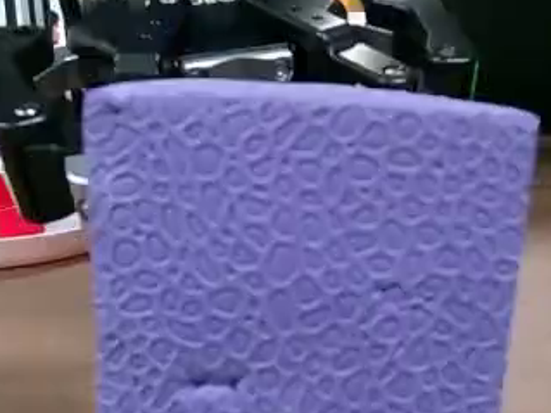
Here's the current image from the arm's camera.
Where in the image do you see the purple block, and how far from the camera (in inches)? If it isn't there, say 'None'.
(308, 282), 3.5 inches

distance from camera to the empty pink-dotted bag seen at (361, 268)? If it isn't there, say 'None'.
None

